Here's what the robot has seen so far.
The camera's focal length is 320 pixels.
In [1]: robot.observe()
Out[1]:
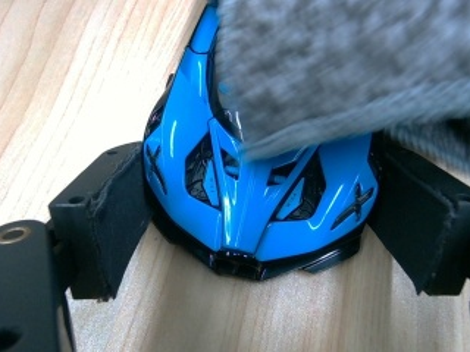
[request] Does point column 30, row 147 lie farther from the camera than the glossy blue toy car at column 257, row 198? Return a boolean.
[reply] true
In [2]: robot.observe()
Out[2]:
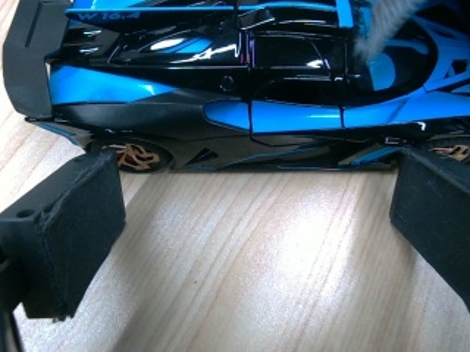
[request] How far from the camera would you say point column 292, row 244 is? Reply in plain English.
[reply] The camera's distance to point column 292, row 244 comes out to 3.8 inches.
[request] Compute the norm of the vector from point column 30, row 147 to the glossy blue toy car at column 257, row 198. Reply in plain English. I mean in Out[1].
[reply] As the crow flies, point column 30, row 147 to the glossy blue toy car at column 257, row 198 is 3.6 inches.
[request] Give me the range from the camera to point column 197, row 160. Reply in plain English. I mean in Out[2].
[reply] Point column 197, row 160 has a depth from the camera of 4.0 inches.
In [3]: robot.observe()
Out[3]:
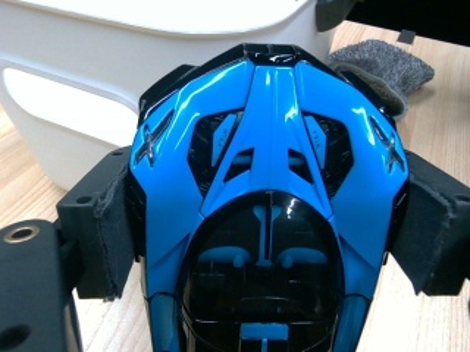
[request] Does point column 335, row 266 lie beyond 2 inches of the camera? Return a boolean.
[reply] true
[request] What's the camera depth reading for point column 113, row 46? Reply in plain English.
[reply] Measured from the camera, point column 113, row 46 is 5.2 inches away.
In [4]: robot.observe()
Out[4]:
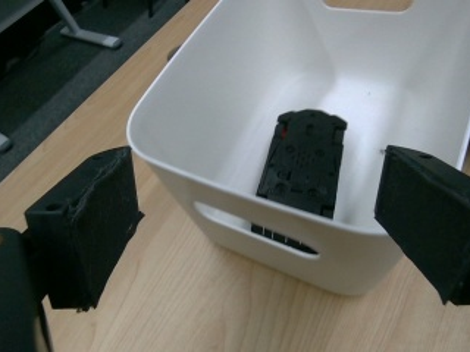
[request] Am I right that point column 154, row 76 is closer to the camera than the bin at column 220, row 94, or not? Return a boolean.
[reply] false
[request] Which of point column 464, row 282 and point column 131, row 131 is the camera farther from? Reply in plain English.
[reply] Between point column 464, row 282 and point column 131, row 131, the more distant from the lens is point column 131, row 131.
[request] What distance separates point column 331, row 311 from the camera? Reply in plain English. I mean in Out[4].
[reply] Seen from the camera, point column 331, row 311 lies at a depth of 9.9 inches.
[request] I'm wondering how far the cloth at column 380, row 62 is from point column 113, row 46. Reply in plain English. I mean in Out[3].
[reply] The distance from point column 113, row 46 to the cloth at column 380, row 62 is 12.9 inches.
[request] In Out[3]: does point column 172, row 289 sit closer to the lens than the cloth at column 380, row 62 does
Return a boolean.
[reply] true
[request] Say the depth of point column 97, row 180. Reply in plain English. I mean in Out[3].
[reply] From where the picture was taken, point column 97, row 180 is about 3.2 inches away.
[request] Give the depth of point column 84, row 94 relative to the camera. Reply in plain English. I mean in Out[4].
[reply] Point column 84, row 94 has a depth from the camera of 60.9 inches.
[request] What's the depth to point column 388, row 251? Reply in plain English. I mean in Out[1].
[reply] Along the camera's viewing axis, point column 388, row 251 is 3.6 inches out.
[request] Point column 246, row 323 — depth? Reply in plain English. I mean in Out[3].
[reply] The distance between the lens and point column 246, row 323 is 3.2 inches.
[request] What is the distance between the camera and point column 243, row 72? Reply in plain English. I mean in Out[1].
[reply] The range from the camera to point column 243, row 72 is 3.2 inches.
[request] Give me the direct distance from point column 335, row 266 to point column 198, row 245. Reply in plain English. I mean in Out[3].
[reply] From point column 335, row 266 to point column 198, row 245 it is 1.3 inches.
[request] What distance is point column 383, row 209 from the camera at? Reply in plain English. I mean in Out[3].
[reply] Point column 383, row 209 lies at roughly 3.0 inches from the camera.
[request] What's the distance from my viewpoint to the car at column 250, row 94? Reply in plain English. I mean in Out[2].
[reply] From the lens, the car at column 250, row 94 is about 3.2 inches away.
